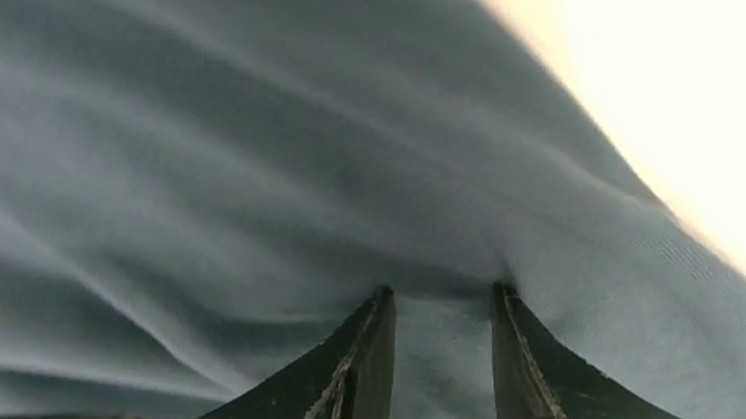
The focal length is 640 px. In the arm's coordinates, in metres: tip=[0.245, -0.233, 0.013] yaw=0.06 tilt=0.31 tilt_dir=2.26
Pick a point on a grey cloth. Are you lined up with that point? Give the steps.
Grey cloth: at (220, 112)
Spot straight below the gripper: (445, 285)
Gap right in the picture: about -0.046 m
Gap up in the picture: about 0.045 m
Picture right, in the arm's axes = (cos(yaw), sin(yaw)) = (cos(0.06), sin(0.06)) = (0.998, 0.060)
Picture up, in the arm's axes = (-sin(yaw), cos(yaw)) = (-0.060, 0.998)
Move = gap right * picture right + gap up * picture up = -0.046 * (0.998, 0.060) + 0.045 * (-0.060, 0.998) = (-0.049, 0.042) m
Goal = tip + move = (0.245, -0.233) + (-0.049, 0.042) = (0.196, -0.191) m
Distance to move = sqrt((-0.049)^2 + 0.042^2) = 0.065 m
Lined up (within 0.02 m)? 0.065 >= 0.02, so no
